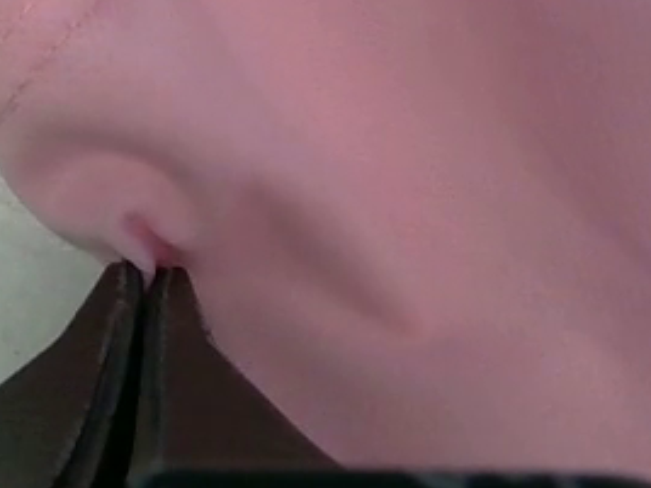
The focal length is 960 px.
**Question:** Tell me the distance from the viewpoint to pixel (584, 214). Give it in mm. Use a full sentence.
**Answer:** The distance between the camera and pixel (584, 214) comes out to 160 millimetres.

**Question:** Estimate the distance that separates pixel (54, 309) and pixel (506, 423). Give it in mm. Use a full sentence.
**Answer:** The direct distance between pixel (54, 309) and pixel (506, 423) works out to 73 millimetres.

**Question:** If you stretched a string from pixel (20, 423) straight to pixel (584, 214), how long would it be in mm? Tell me briefly.
**Answer:** The distance from pixel (20, 423) to pixel (584, 214) is 105 millimetres.

**Question:** the depth at pixel (406, 440) in mm? Tell me briefly.
**Answer:** Pixel (406, 440) is at a depth of 155 millimetres.

